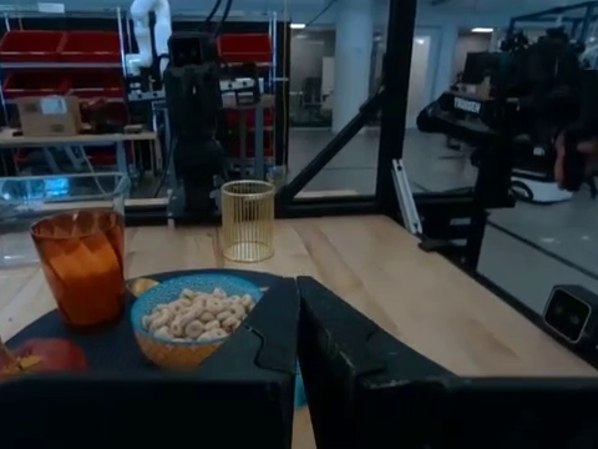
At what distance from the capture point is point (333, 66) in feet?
16.764

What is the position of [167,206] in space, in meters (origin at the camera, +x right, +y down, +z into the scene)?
(-0.251, -0.034, 0.751)

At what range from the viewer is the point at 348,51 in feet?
16.468

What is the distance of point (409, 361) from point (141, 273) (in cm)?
54.0

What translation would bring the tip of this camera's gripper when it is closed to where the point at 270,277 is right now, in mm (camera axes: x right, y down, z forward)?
(-39, 51, 428)

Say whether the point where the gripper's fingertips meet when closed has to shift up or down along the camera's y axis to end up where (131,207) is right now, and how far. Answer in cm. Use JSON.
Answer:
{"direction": "up", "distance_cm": 5.3}

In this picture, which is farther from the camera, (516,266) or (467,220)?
(516,266)

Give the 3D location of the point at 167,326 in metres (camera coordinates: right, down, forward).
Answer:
(-0.115, 0.089, 0.344)

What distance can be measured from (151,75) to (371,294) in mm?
2429

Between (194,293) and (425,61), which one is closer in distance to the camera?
(194,293)

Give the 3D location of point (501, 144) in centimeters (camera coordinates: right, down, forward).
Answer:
(40.6, -16.2, 84.6)

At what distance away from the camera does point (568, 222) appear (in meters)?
3.571

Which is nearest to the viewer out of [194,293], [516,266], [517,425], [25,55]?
[517,425]

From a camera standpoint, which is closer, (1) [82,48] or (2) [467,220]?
(2) [467,220]

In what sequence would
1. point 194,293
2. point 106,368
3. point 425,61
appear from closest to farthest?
1. point 106,368
2. point 194,293
3. point 425,61

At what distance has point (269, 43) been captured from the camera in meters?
4.490

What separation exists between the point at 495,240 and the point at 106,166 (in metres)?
3.339

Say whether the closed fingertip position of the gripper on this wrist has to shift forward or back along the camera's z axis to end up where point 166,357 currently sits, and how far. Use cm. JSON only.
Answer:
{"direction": "forward", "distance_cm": 21.0}

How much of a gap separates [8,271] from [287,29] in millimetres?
4795

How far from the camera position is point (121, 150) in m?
2.754

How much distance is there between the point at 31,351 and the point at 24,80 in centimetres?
460.2

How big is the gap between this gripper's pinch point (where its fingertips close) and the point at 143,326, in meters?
0.291

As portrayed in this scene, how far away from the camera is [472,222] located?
2.829ft

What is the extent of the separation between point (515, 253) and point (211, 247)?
2.843 metres

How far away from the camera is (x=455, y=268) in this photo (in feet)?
1.951

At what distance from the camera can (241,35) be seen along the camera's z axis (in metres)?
4.415

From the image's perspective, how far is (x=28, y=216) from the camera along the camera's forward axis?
0.548 meters
